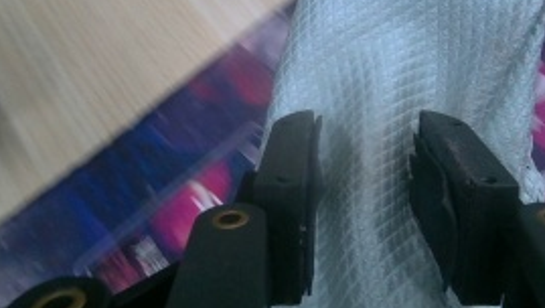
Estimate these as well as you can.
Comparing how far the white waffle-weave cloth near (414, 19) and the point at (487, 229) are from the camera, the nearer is the point at (487, 229).
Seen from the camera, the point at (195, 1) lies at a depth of six inches.
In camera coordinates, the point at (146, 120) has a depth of five inches.
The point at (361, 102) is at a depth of four inches.
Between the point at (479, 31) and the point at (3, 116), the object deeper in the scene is the point at (3, 116).
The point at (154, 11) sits six inches from the camera.
